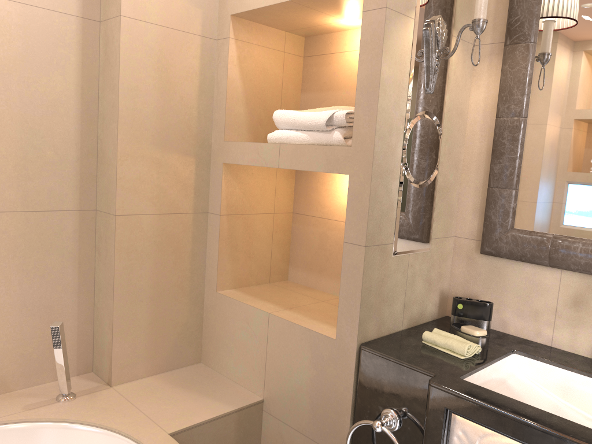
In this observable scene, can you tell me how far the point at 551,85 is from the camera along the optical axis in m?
1.51

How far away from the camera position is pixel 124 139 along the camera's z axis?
5.54 ft

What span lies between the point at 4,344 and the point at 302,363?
38.1 inches

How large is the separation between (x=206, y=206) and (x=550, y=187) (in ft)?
3.86

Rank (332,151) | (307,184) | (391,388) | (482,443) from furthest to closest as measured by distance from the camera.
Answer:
(307,184)
(332,151)
(391,388)
(482,443)

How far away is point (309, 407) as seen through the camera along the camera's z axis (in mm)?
1611

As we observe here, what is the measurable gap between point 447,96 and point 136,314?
1.28 metres

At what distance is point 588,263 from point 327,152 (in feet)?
2.63

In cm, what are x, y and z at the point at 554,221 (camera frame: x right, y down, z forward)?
(77, 0, 152)

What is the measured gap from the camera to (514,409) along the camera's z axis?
112cm

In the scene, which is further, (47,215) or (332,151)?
(47,215)

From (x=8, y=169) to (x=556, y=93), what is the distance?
168 centimetres

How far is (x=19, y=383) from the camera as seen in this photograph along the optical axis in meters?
1.71

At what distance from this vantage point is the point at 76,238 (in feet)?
5.82

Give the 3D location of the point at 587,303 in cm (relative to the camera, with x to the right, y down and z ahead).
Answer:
(84, 23, 148)

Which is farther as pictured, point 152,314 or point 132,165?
point 152,314

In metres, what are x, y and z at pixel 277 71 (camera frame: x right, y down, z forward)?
(-0.07, -0.59, 2.00)

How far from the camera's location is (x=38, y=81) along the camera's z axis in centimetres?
162

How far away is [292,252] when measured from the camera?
218cm

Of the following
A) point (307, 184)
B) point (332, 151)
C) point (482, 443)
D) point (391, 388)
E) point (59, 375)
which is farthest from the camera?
point (307, 184)

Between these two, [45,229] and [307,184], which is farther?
[307,184]

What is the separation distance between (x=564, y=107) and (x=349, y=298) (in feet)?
2.73

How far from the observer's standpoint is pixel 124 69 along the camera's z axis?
5.44ft
